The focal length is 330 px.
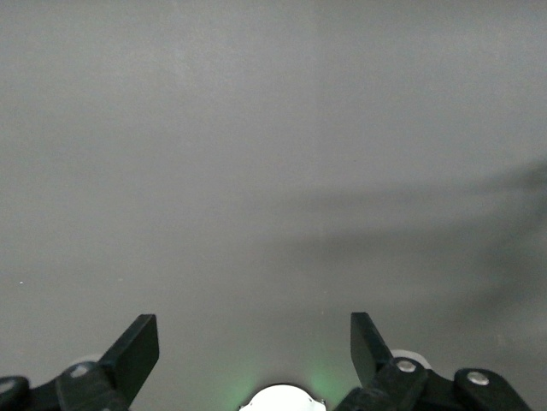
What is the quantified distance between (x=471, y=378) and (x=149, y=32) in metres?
0.58

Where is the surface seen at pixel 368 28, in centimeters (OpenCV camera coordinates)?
(14.2, -27.7, 50.5)

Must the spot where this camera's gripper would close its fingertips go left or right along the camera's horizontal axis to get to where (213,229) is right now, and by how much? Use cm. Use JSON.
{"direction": "left", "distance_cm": 10.2}

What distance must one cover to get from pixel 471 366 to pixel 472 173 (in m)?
0.40

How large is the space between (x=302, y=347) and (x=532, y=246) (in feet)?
1.54

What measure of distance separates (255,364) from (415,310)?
336 mm

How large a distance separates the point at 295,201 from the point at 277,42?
0.26 meters

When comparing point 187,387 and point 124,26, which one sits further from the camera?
point 187,387

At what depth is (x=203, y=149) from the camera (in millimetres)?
552

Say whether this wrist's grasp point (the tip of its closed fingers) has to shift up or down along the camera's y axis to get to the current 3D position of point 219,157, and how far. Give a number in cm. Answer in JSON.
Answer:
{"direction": "up", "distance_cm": 14.9}

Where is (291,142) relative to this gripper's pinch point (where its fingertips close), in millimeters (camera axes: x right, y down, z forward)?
(36, -173, 386)

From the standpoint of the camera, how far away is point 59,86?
0.52 metres

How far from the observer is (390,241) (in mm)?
599

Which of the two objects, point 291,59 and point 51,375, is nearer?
point 291,59

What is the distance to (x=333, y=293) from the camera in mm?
626

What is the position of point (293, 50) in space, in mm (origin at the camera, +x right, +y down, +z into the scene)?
(27, -245, 512)

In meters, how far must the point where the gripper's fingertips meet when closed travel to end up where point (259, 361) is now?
0.56

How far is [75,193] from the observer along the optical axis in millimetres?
570

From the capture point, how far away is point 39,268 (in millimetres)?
608

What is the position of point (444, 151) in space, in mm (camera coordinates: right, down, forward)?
(285, -97, 557)

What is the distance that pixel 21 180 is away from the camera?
1.846 ft

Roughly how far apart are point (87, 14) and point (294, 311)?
0.60 meters

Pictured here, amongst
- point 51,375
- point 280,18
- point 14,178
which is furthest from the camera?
point 51,375

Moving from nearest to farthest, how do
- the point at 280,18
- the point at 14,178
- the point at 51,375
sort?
the point at 280,18, the point at 14,178, the point at 51,375

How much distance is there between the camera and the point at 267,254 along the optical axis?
1.981 feet

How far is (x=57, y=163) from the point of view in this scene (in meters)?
0.56

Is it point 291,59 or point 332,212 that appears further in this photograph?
point 332,212
